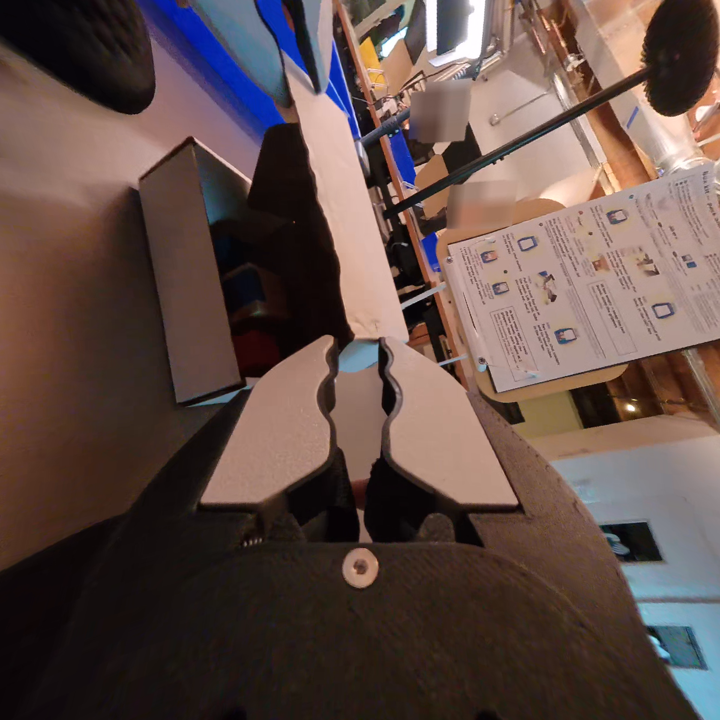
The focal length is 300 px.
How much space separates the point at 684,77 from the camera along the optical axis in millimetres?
1171

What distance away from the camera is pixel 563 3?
3495 millimetres

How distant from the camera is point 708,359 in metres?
3.887

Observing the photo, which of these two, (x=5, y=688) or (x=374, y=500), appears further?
(x=374, y=500)

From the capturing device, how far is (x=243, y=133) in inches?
13.63

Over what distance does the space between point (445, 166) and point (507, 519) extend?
2.294 meters

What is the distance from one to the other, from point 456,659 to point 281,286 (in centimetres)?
24.0

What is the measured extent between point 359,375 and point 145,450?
0.994ft

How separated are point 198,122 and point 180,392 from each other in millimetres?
263

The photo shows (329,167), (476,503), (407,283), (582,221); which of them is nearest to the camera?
(476,503)

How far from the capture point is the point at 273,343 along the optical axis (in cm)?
23.5

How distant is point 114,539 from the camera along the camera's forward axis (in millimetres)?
57

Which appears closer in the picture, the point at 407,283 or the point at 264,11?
the point at 264,11

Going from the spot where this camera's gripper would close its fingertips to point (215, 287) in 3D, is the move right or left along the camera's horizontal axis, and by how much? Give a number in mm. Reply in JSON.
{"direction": "left", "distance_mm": 80}

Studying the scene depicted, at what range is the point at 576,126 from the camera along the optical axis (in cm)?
411.4

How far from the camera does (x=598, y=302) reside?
0.500 meters

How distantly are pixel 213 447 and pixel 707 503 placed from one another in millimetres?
5297

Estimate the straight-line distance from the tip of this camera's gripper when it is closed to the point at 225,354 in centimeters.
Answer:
7.4

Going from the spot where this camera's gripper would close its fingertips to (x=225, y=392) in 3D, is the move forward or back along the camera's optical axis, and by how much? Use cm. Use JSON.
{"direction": "forward", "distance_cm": 2.0}

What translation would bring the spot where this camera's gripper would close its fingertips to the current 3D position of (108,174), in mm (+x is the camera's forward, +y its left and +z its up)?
(40, 153, 105)

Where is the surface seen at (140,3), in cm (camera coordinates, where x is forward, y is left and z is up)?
(25.5, 18.5, 30.1)

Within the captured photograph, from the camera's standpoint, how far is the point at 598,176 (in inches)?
160.91

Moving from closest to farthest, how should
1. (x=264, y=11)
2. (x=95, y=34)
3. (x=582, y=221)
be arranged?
(x=95, y=34)
(x=264, y=11)
(x=582, y=221)

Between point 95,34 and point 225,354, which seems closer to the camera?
point 225,354

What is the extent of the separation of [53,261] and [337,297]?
0.458 feet

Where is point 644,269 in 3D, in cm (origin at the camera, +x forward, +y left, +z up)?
(49.9, -47.0, 15.0)

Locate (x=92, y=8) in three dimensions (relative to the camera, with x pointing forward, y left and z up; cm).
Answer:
(18.6, 16.5, 21.6)
